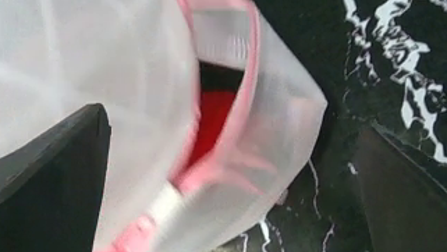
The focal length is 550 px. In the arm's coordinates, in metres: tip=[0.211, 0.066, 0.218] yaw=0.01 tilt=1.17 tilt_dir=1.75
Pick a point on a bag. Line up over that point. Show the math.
Bag: at (260, 96)
Where the gripper would land: (356, 179)
Offset right in the image ≈ -0.031 m
Offset up in the image ≈ 0.036 m
Image right, in the arm's axes = (cos(yaw), sin(yaw)) = (cos(0.01), sin(0.01)) = (1.000, 0.010)
Image up, in the arm's axes = (-sin(yaw), cos(yaw)) = (-0.010, 1.000)
Move = offset right × image right + offset up × image up = -0.031 × (1.000, 0.010) + 0.036 × (-0.010, 1.000) = (-0.031, 0.036) m
New position = tip + move = (0.211, 0.066) + (-0.031, 0.036) = (0.180, 0.102) m
Length of the move = √((-0.031)² + 0.036²) = 0.048 m
Lined up before moving (within 0.02 m)? 0.048 ≥ 0.02, so no
